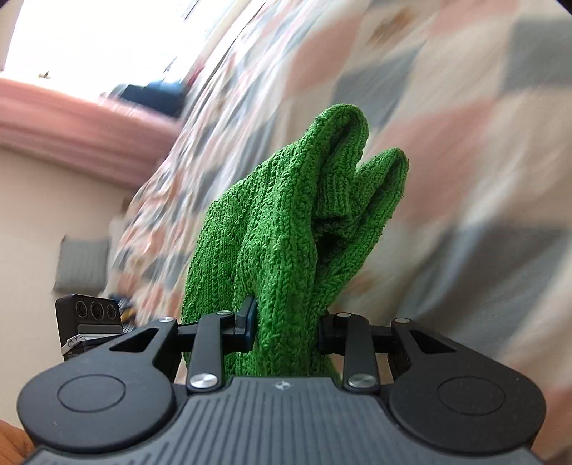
How far from the camera would you say the spot at pixel 85,82 is? Measure in m. Round it. Leave out the unit.
1.55

how far away is the spot at pixel 414,176 from the camera in this shot
Measure in m. Round it. Leave out the unit.
0.24

Does the gap between the lens and the spot at pixel 256,87 exceed 1 m?
no

Depth to the spot at pixel 378,429, please. Measure in m. Round it. Leave out the unit.
0.04

